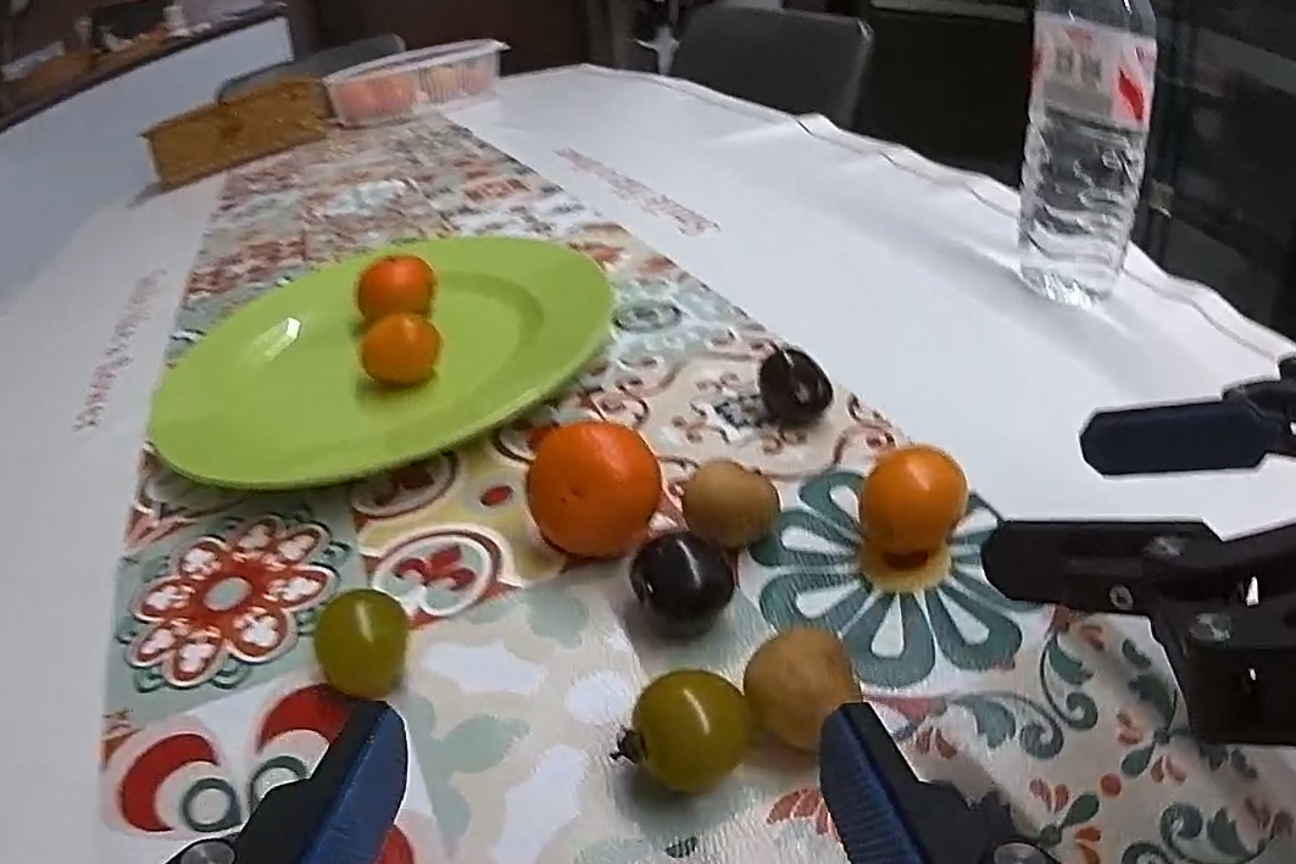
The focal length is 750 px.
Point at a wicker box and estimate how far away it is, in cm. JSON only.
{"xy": [271, 117], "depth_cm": 83.4}
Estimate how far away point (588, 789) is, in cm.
17.0
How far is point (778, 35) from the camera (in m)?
0.71
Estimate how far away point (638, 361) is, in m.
0.31
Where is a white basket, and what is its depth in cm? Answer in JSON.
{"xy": [448, 73], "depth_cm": 88.1}
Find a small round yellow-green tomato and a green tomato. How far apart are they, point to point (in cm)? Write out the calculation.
Small round yellow-green tomato: pixel (360, 629), depth ≈ 18.5 cm
Green tomato: pixel (691, 728), depth ≈ 15.5 cm
Offset across the image ≈ 8.4 cm
Depth offset = 18.5 - 15.5 = 3.0 cm
Straight-line distance = √(offset across the image² + depth offset²) = √(8.4² + 3.0²) = 8.9 cm
